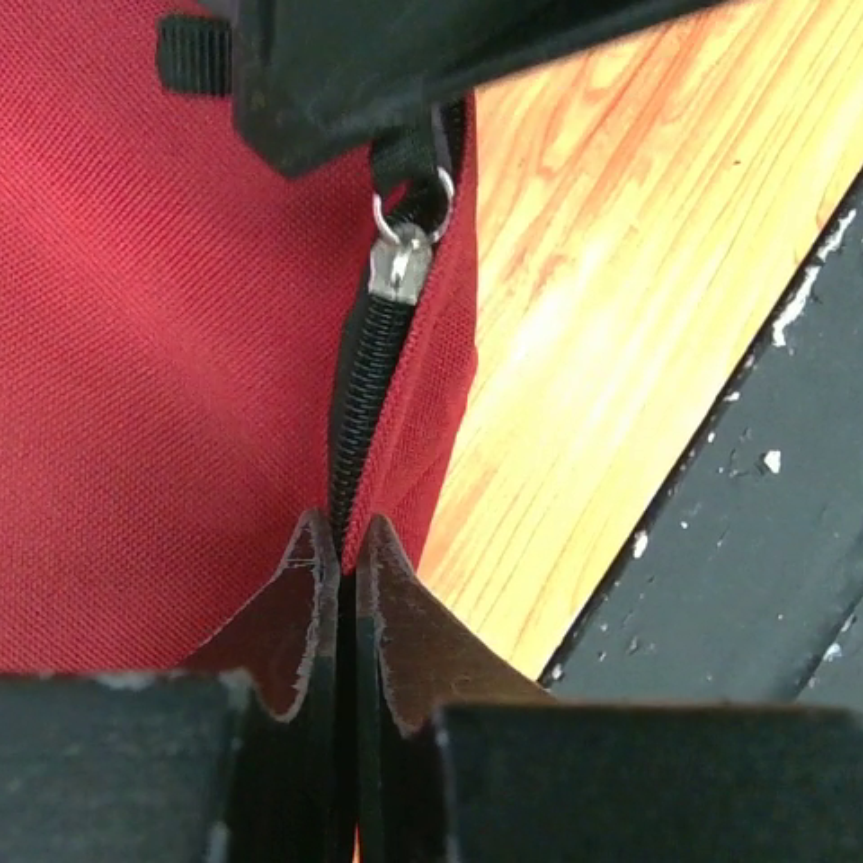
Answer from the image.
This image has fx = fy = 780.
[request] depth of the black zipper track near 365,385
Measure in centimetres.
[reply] 13.3
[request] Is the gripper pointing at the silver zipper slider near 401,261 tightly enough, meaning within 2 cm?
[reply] no
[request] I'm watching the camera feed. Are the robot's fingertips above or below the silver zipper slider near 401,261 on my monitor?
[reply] below
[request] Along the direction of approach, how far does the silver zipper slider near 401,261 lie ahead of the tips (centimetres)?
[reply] 2.3
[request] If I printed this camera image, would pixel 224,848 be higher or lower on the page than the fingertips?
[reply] lower
